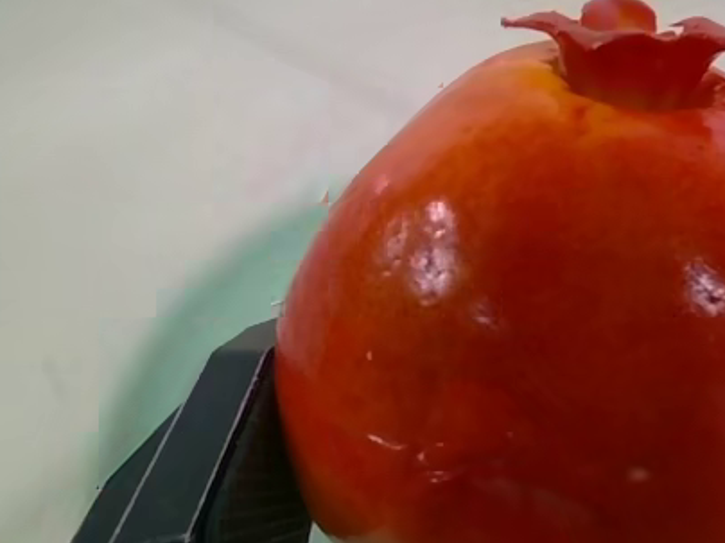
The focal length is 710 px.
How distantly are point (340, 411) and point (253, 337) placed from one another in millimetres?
21

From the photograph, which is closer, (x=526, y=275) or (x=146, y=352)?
(x=526, y=275)

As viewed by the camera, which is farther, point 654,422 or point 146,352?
point 146,352

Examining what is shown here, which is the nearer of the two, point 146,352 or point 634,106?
point 634,106

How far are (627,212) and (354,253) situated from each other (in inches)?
0.99

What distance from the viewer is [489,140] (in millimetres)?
65

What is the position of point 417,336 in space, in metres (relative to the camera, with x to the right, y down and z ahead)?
(0.005, 0.006, 0.062)

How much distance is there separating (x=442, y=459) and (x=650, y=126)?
0.036 metres

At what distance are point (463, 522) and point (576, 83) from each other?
4.3cm

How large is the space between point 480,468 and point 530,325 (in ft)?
0.043

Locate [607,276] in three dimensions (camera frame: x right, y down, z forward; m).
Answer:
(0.021, 0.000, 0.058)

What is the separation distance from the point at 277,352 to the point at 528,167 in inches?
1.28

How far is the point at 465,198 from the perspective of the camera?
63 millimetres

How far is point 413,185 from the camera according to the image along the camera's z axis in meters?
0.067

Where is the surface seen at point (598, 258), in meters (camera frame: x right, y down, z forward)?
(0.020, -0.001, 0.059)

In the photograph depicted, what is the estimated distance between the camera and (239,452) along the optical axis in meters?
0.068

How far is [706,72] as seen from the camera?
0.067 m

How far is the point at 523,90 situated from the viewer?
2.71 inches

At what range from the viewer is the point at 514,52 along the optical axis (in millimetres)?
78

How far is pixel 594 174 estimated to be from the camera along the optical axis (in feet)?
0.199

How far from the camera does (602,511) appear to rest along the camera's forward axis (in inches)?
2.28
